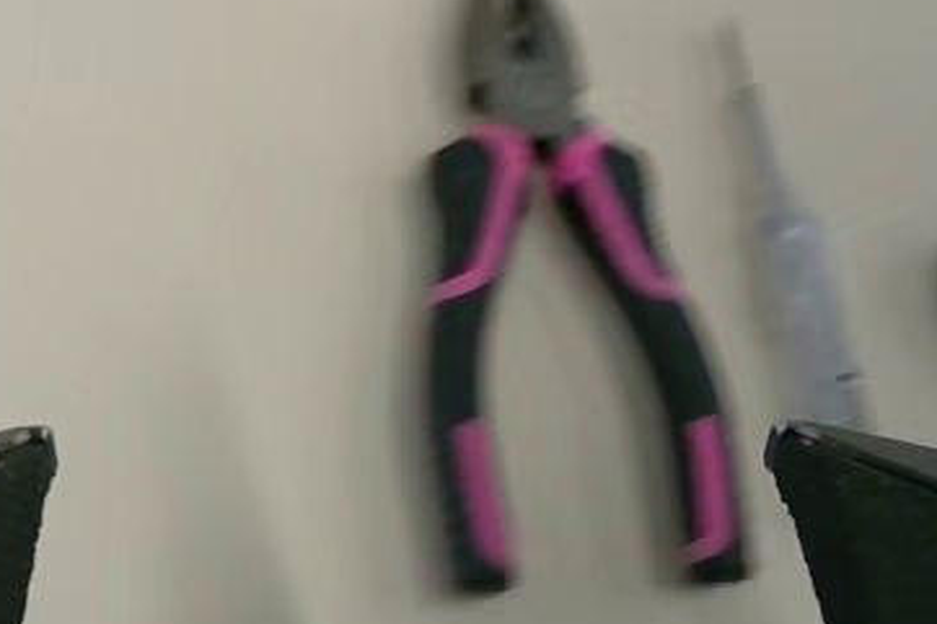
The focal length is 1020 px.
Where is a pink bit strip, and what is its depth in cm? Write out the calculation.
Pixel: (578, 167)
Endpoints: (569, 146), (647, 295)
Span in pixels = sqrt((647 - 569)^2 + (295 - 146)^2) = 168 px
Physical span: about 3.8 cm
Depth = focal length * physical span / span in pixels = 1020 * 3.8 / 168 = 23.1 cm
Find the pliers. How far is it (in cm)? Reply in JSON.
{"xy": [521, 68], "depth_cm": 23.9}
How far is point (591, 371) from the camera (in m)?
0.23
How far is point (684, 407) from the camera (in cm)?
20.6
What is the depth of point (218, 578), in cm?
20.3
